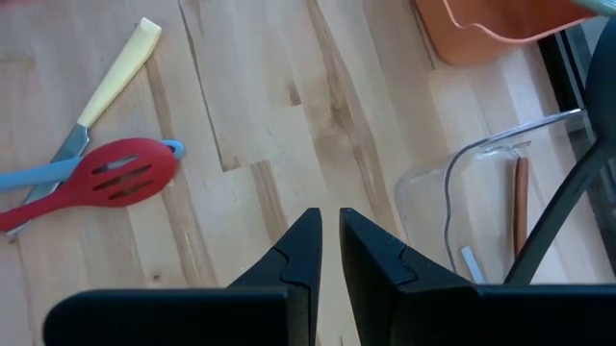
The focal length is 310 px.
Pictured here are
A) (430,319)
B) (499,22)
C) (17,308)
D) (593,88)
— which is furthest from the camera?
(499,22)

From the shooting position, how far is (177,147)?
0.908ft

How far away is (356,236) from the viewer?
85mm

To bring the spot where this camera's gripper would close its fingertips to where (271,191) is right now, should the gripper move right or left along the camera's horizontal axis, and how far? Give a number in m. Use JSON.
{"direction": "left", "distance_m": 0.042}

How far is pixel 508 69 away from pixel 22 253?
0.492 meters

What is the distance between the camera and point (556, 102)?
1.103 ft

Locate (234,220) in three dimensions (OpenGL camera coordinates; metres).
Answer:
(-0.065, -0.043, -0.284)

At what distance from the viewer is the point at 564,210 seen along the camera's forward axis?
0.246 meters

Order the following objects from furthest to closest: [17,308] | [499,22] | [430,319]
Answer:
[499,22], [17,308], [430,319]

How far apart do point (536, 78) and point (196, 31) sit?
1.167 feet

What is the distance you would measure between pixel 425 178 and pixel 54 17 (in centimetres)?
37.5

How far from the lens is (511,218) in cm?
31.7

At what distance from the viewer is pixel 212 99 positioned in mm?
291

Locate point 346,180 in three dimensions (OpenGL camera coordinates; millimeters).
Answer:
(38, -7, -300)

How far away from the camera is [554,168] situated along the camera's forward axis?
1.077 feet

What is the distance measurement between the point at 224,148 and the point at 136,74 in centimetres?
10.5

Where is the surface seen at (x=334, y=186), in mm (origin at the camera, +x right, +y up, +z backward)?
(26, -13, -298)

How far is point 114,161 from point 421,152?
0.275 meters

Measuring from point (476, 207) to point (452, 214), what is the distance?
2.7 centimetres

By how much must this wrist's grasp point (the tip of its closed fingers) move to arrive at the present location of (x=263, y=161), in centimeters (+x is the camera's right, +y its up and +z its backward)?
(-5.1, 2.9, -18.3)

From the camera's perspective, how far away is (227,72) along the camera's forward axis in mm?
295

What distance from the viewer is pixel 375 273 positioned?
0.072m

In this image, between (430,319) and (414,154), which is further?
(414,154)

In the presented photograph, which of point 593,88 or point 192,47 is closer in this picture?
point 593,88

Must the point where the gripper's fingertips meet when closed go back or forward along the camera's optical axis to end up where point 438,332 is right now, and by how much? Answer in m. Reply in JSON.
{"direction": "back", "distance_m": 0.061}

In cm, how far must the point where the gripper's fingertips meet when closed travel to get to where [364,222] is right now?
1.7

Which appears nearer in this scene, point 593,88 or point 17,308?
point 593,88
